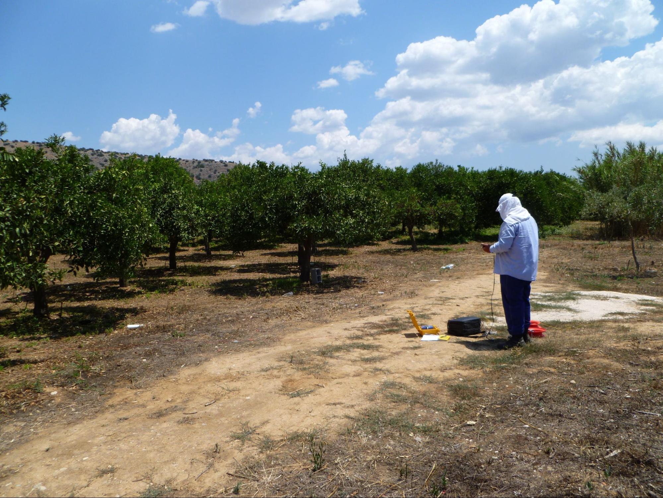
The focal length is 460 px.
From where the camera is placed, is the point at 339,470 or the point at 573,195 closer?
the point at 339,470

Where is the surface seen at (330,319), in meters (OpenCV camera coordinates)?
(-0.02, 1.47, 9.68)

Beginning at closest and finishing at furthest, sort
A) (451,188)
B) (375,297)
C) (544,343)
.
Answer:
(544,343), (375,297), (451,188)

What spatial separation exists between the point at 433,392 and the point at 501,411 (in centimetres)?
81

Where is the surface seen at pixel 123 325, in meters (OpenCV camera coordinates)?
(-4.47, 1.64, 9.95)

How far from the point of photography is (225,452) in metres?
4.08

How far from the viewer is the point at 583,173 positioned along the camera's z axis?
89.9 ft

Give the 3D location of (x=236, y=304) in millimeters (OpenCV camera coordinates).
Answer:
(-2422, 1410, 11812)

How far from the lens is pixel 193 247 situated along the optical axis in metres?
29.2

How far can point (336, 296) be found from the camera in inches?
488

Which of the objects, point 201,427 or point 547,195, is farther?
point 547,195

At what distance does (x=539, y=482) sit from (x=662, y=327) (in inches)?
209

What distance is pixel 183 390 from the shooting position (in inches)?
226

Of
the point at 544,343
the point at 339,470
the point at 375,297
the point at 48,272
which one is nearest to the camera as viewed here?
the point at 339,470

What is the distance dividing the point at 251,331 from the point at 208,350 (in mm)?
1369

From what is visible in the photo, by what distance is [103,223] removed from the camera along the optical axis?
9664 mm

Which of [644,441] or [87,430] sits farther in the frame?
[87,430]

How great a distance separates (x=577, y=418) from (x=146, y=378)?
17.1 ft

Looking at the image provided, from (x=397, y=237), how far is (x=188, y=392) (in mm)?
25565

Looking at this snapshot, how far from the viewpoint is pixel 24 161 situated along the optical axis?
28.4ft

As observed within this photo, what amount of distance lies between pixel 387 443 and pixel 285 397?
1551 millimetres

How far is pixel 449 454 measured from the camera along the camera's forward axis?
3.89 m

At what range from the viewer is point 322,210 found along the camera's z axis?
13414mm
